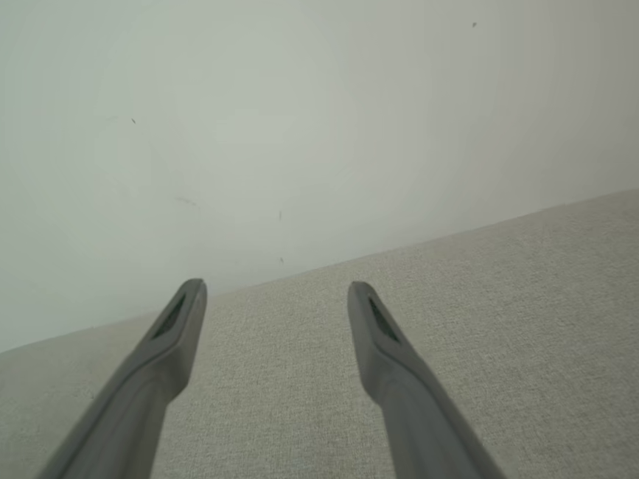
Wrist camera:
<question>Estimate how far from the lens the point at (521, 281) is.</question>
<answer>30.9 cm</answer>
<question>Which has the lower depth value, the point at (542, 242) or the point at (321, 117)?</question>
<answer>the point at (542, 242)</answer>
<question>Could you estimate how far the point at (36, 223) is from the camera?</question>
<answer>67.0 cm</answer>
<question>How far back from the point at (303, 365) is the point at (282, 100) along the optical axis?</question>
<answer>31.7 cm</answer>
<question>Is the point at (536, 334) less than 60 cm from the camera?</question>
<answer>yes</answer>
<question>Measure the point at (536, 334) to the point at (282, 100), straight line.</question>
<answer>49.4 cm</answer>
